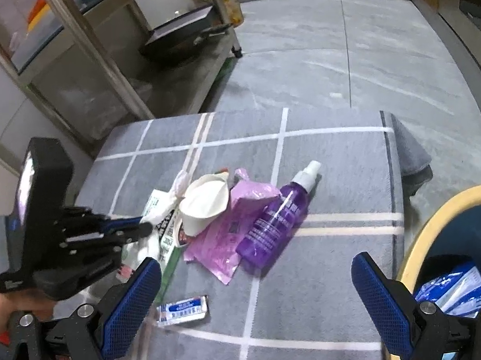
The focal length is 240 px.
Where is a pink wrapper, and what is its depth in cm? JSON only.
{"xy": [213, 246], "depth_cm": 22.7}
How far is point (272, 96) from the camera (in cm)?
69.6
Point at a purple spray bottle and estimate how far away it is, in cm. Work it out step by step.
Position in the image: (273, 226)
Edges: (270, 203), (297, 222)
Size in pixels = sqrt((297 - 270)^2 + (222 - 203)^2) = 33 px
True size ≈ 3.3 cm
Distance from the camera = focal length * true size / size in pixels = 240 * 3.3 / 33 = 24.0 cm
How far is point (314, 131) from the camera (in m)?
0.299
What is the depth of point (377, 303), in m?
0.081
